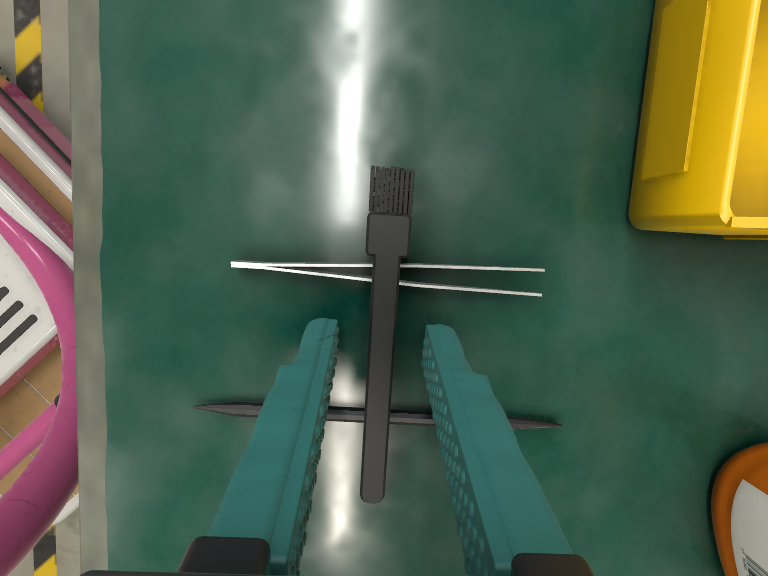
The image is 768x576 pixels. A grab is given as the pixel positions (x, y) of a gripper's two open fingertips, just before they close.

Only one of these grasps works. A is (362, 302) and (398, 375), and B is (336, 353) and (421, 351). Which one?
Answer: B

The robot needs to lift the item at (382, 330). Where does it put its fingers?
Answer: [[339, 336], [421, 342]]

